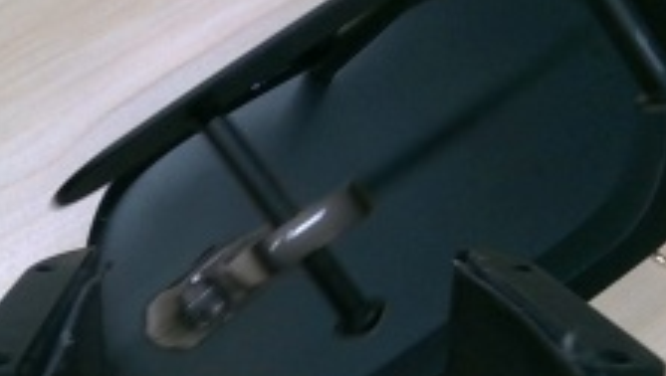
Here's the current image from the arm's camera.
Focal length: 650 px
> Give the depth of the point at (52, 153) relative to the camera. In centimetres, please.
26cm
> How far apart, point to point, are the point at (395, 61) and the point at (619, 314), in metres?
0.16m
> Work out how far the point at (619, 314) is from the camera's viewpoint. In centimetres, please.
32cm
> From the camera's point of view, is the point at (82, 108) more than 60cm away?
No
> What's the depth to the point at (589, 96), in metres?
0.33m
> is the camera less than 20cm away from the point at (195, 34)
No
